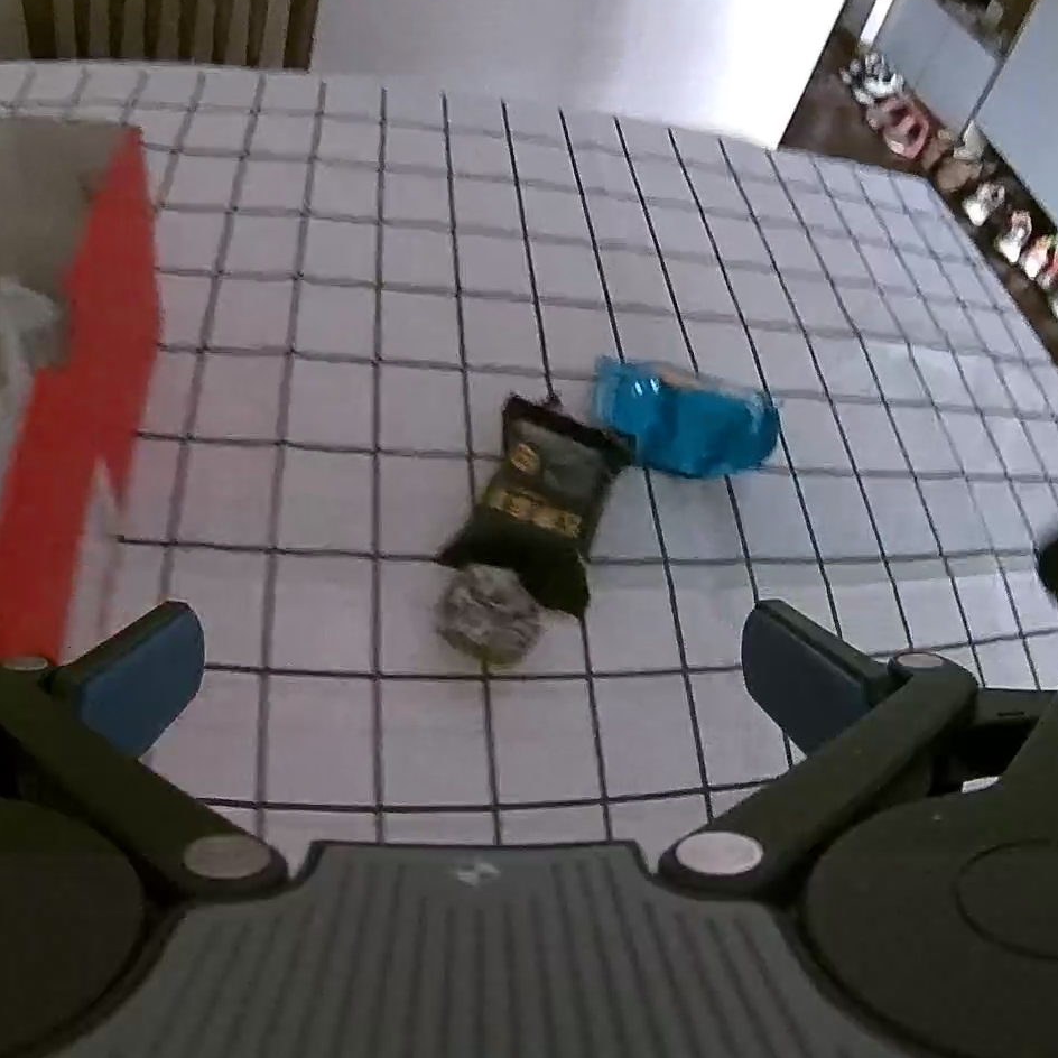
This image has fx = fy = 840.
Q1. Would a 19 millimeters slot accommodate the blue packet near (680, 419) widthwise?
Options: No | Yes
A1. No

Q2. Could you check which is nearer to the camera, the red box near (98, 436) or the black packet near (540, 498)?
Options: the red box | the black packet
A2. the red box

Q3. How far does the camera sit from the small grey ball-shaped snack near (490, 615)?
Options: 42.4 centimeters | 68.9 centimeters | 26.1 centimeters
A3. 26.1 centimeters

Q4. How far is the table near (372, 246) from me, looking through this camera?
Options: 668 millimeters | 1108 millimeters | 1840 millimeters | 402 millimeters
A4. 402 millimeters

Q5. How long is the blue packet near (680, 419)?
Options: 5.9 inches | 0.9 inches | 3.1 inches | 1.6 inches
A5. 3.1 inches

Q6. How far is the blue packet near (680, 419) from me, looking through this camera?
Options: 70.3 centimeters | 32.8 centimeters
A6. 32.8 centimeters

